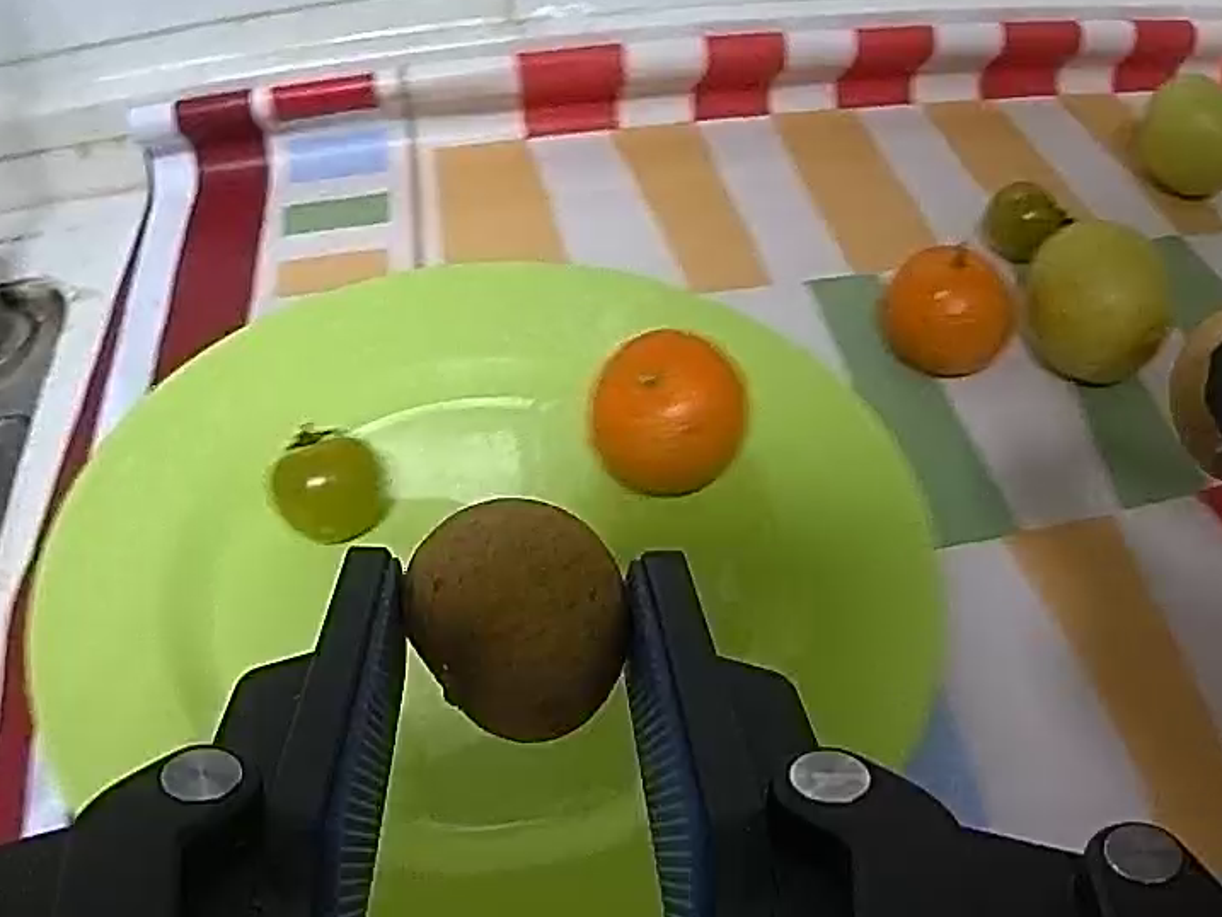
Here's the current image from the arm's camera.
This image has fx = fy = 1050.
Question: Is this statement true or false: the small green fruit at pixel (331, 483) is not to the right of the brown kiwi?
Answer: true

Question: If the brown kiwi and the small green fruit at pixel (331, 483) swapped places, would the brown kiwi end up closer to the camera than it is now?
Answer: no

Question: Moving a pointer rightward across the image, is the small green fruit at pixel (331, 483) reached after the brown kiwi?
Answer: no

